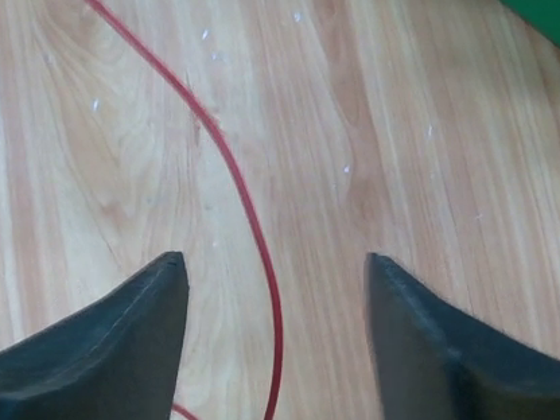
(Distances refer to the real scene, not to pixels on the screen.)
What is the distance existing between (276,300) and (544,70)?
0.511 feet

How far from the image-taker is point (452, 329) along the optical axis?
0.095m

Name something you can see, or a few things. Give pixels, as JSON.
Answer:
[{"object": "red wire", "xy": [232, 171]}]

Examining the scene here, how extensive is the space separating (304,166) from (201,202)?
0.148 ft

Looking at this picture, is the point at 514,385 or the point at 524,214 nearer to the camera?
the point at 514,385

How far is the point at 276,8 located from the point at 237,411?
0.549ft

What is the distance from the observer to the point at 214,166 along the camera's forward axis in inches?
9.34

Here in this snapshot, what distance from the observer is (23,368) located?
7.8 centimetres

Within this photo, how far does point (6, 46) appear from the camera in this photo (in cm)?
23.5

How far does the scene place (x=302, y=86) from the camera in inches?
9.62

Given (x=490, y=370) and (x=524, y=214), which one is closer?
(x=490, y=370)

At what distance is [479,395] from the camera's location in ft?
0.220

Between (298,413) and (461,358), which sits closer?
(461,358)

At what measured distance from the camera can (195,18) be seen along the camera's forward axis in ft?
0.799

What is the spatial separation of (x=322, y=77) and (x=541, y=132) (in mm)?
99

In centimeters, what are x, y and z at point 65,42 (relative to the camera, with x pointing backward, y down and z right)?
(-23.7, -6.9, -8.9)

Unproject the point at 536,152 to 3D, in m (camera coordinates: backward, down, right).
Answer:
(-0.250, -0.025, 0.111)

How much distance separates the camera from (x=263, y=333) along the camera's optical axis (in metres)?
0.232
